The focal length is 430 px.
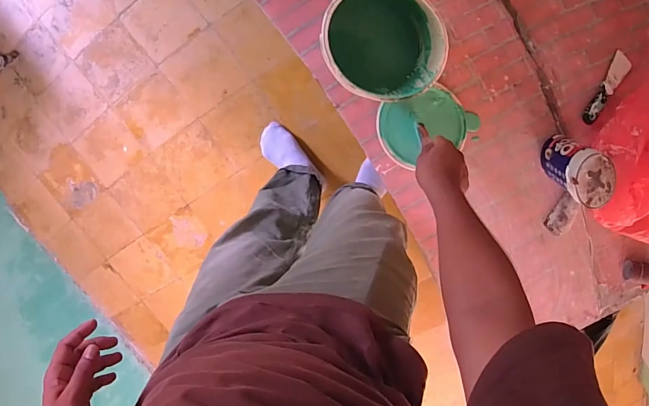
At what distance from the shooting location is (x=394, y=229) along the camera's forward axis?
703 millimetres

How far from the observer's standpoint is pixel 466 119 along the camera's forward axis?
2.683 feet

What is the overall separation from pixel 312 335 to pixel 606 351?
5.062 feet

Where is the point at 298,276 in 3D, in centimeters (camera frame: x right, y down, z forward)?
(-3.4, 9.8, 56.7)

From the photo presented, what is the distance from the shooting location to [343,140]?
1.218 m

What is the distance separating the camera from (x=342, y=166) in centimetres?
124.2

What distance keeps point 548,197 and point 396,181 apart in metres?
0.358

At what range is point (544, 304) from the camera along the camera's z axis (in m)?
0.956

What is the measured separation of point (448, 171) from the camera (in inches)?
22.97

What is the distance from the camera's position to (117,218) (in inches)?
52.37

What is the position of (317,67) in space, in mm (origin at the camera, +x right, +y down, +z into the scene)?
(-3, -252, 774)

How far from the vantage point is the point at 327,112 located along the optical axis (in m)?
1.189

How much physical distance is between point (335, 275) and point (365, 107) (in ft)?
1.236

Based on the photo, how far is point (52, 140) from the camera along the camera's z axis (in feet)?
4.066

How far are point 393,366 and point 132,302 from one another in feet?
4.227

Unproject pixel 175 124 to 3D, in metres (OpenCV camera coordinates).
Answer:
(-0.432, -0.248, 1.225)
